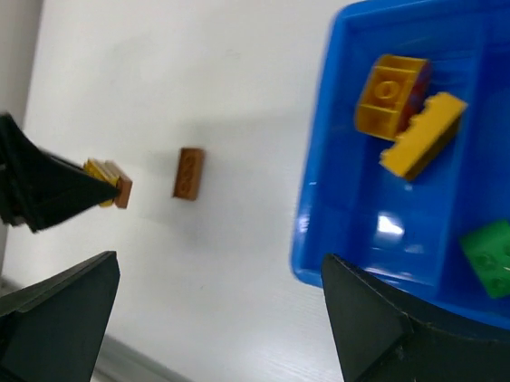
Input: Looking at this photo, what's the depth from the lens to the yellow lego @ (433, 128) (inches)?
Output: It's roughly 9.8 in from the lens.
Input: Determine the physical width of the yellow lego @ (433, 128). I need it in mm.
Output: Maybe 32 mm.
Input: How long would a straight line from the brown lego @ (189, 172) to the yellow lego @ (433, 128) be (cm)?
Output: I'd say 26.5 cm.
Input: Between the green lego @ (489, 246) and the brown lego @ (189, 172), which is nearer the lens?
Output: The green lego is nearer the lens.
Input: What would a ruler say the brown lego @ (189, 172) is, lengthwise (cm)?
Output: I make the brown lego @ (189, 172) about 6.2 cm.
